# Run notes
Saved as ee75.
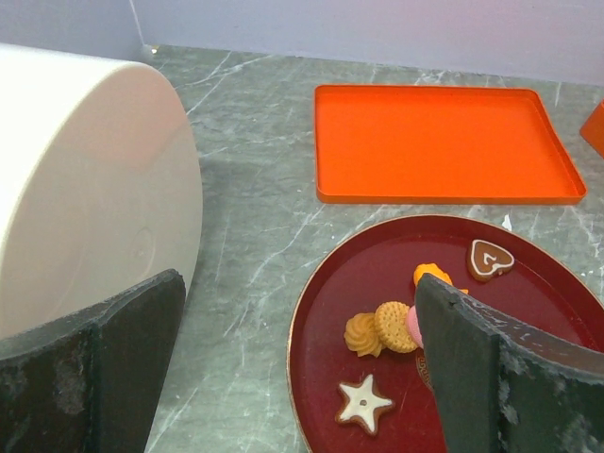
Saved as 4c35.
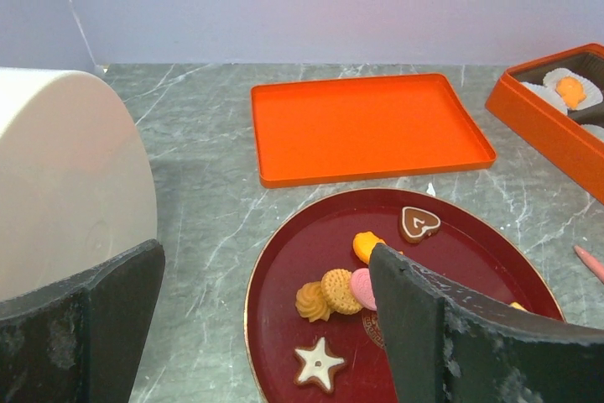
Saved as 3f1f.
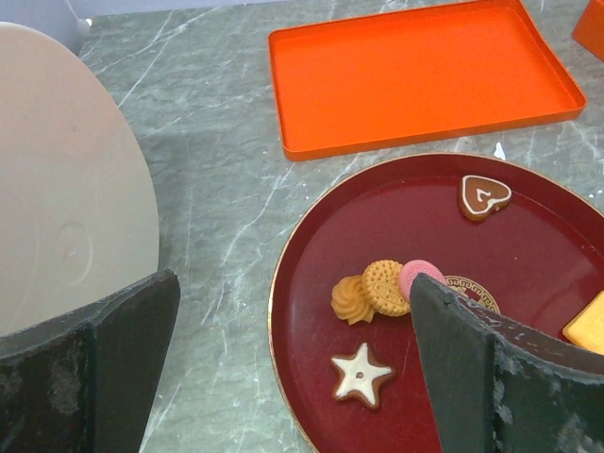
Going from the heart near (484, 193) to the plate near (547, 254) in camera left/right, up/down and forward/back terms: 4.6 centimeters to the right, 5.5 centimeters down and 2.2 centimeters back.
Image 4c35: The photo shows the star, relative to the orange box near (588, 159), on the left.
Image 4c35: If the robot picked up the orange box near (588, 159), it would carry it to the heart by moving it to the left in the frame.
